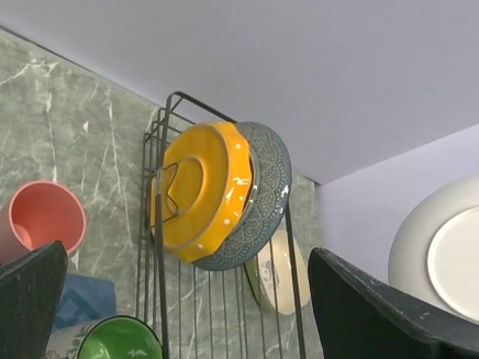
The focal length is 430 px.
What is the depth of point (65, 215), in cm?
45.8
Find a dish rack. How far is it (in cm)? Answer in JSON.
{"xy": [230, 348], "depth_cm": 67.7}
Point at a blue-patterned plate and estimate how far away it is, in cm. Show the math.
Location: (262, 217)
Edge pixels: (230, 268), (272, 130)
Apparent size = √((272 - 230)² + (268 - 130)²) = 144 px
Actual size ≈ 18.7 cm
Distance from the camera = focal length · actual size / apparent size = 430 · 18.7 / 144 = 55.8 cm
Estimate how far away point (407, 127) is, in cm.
84.0
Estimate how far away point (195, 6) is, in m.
0.563
